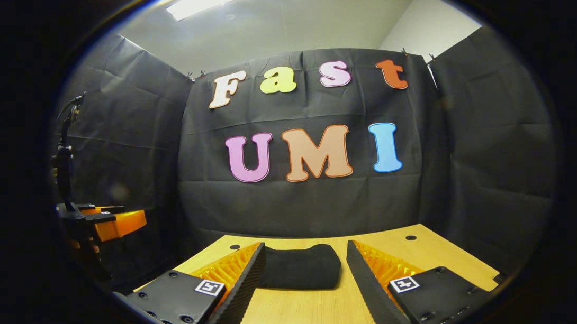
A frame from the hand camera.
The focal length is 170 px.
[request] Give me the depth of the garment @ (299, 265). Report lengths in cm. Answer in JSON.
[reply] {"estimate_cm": 52.0}
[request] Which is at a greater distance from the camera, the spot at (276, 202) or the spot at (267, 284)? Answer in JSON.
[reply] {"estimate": "spot at (276, 202)"}
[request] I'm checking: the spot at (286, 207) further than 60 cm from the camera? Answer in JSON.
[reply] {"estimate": true}
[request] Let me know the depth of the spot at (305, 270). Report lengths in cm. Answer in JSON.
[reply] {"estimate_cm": 47.6}
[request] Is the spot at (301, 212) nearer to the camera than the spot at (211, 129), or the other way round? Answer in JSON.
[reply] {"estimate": "spot at (301, 212)"}
